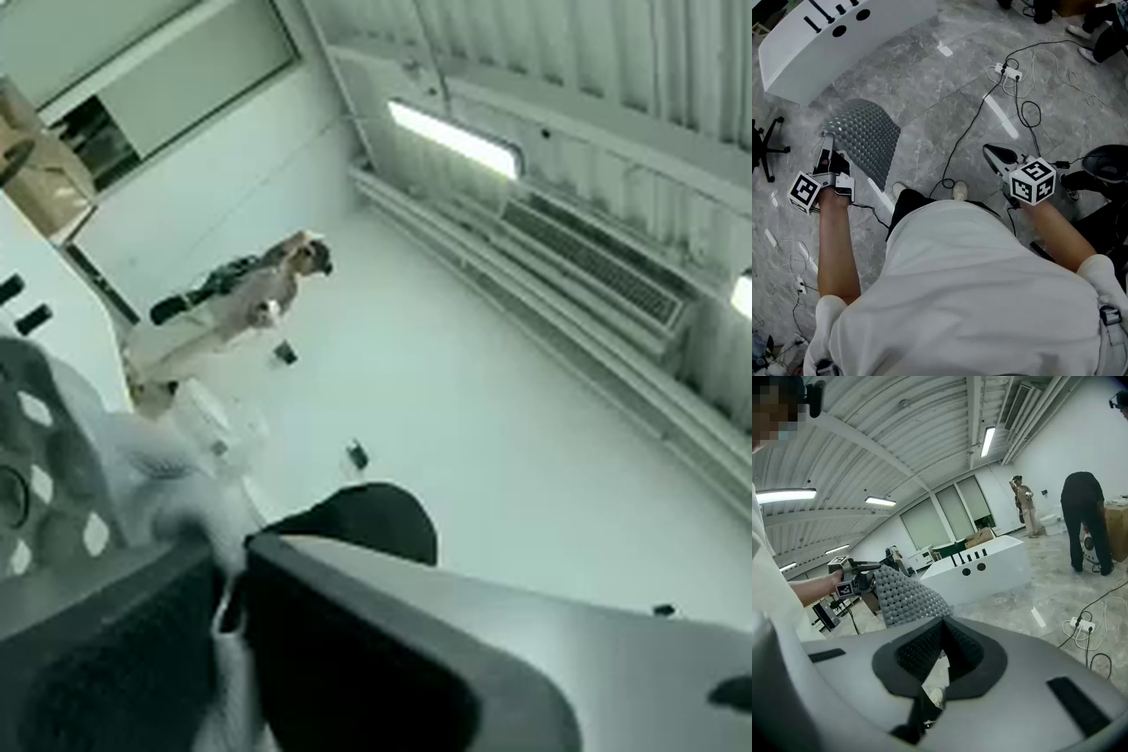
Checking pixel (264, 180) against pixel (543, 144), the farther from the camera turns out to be pixel (264, 180).
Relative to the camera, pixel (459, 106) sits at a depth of 3.20 m.
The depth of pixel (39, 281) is 1.32 m.
